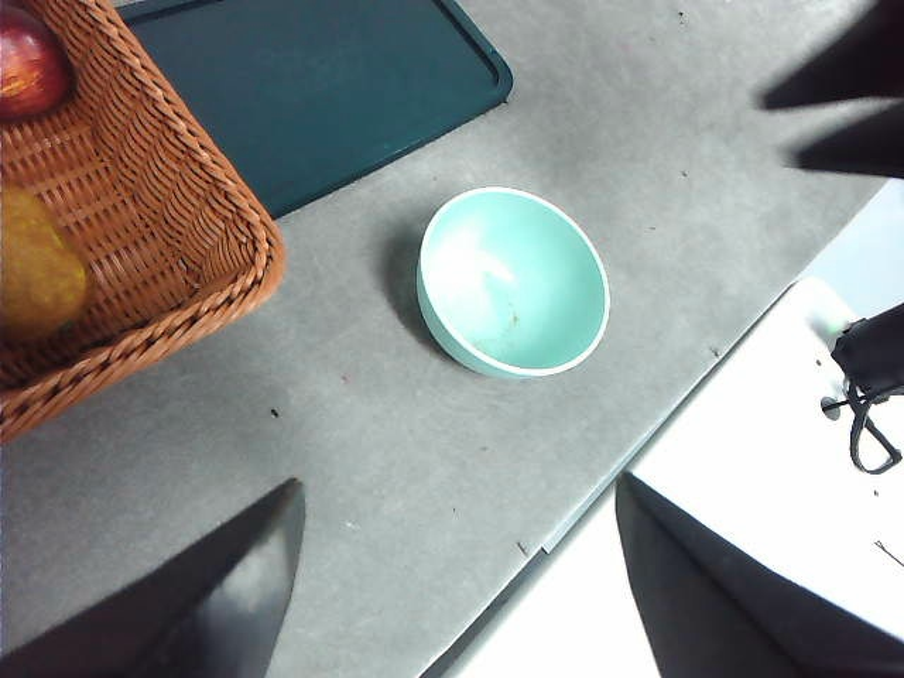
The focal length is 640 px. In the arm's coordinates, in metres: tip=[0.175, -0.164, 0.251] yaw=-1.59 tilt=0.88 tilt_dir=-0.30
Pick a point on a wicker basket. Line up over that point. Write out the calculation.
Wicker basket: at (180, 246)
Spot straight below the gripper: (319, 603)
Error right in the picture ≈ -0.094 m
Error up in the picture ≈ 0.171 m
Picture right, in the arm's axes = (cos(yaw), sin(yaw)) = (cos(-1.59), sin(-1.59)) = (-0.019, -1.000)
Picture up, in the arm's axes = (-sin(yaw), cos(yaw)) = (1.000, -0.019)
Move = error right × picture right + error up × picture up = -0.094 × (-0.019, -1.000) + 0.171 × (1.000, -0.019) = (0.173, 0.091) m
Goal = tip + move = (0.175, -0.164) + (0.173, 0.091) = (0.348, -0.073) m
Length of the move = √(0.173² + 0.091²) = 0.195 m
Lined up before the move (within 0.02 m)? 0.195 ≥ 0.02, so no
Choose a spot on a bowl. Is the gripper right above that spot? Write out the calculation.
Bowl: at (513, 286)
Spot straight below the gripper: (319, 603)
Error right in the picture ≈ 0.109 m
Error up in the picture ≈ 0.201 m
Picture right, in the arm's axes = (cos(yaw), sin(yaw)) = (cos(-1.59), sin(-1.59)) = (-0.019, -1.000)
Picture up, in the arm's axes = (-sin(yaw), cos(yaw)) = (1.000, -0.019)
Move = error right × picture right + error up × picture up = 0.109 × (-0.019, -1.000) + 0.201 × (1.000, -0.019) = (0.199, -0.113) m
Goal = tip + move = (0.175, -0.164) + (0.199, -0.113) = (0.374, -0.277) m
Length of the move = √(0.199² + (-0.113)²) = 0.229 m
Lined up (within 0.02 m)? 0.229 ≥ 0.02, so no
